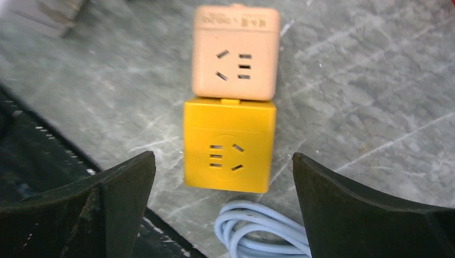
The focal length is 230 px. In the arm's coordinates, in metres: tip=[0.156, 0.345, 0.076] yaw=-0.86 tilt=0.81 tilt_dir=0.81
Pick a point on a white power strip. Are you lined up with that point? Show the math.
White power strip: at (46, 15)
Spot straight below the gripper: (223, 156)
Offset right in the picture ≈ -0.148 m
Offset up in the picture ≈ 0.106 m
Picture right, in the arm's axes = (cos(yaw), sin(yaw)) = (cos(-0.86), sin(-0.86)) = (0.652, -0.758)
Picture up, in the arm's axes = (-sin(yaw), cos(yaw)) = (0.758, 0.652)
Move = offset right · picture right + offset up · picture up = -0.148 · (0.652, -0.758) + 0.106 · (0.758, 0.652) = (-0.016, 0.181) m
Goal = tip + move = (0.156, 0.345) + (-0.016, 0.181) = (0.140, 0.526) m
Length of the move = √((-0.016)² + 0.181²) = 0.182 m
Lined up (within 0.02 m)? 0.182 ≥ 0.02, so no
